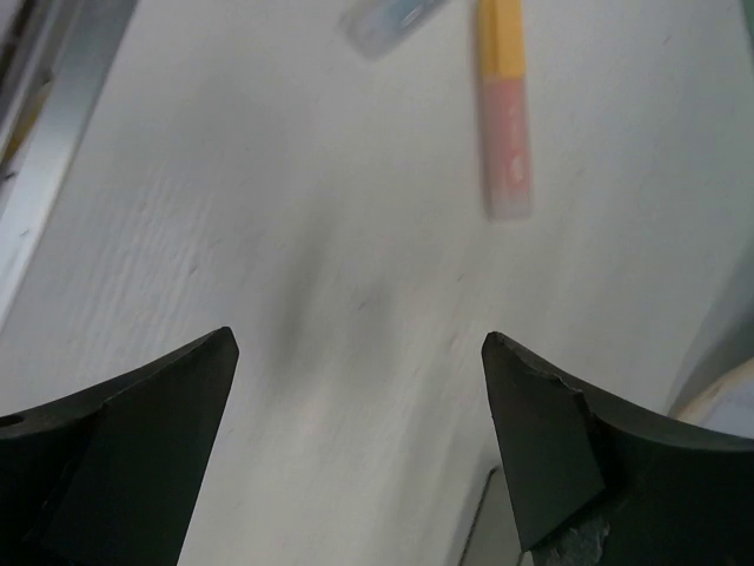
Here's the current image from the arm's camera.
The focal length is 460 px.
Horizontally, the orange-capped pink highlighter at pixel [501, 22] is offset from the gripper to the right.
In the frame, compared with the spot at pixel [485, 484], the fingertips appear higher.
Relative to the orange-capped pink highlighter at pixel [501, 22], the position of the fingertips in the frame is lower.
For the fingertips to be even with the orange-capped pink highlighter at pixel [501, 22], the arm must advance 16.8 cm.
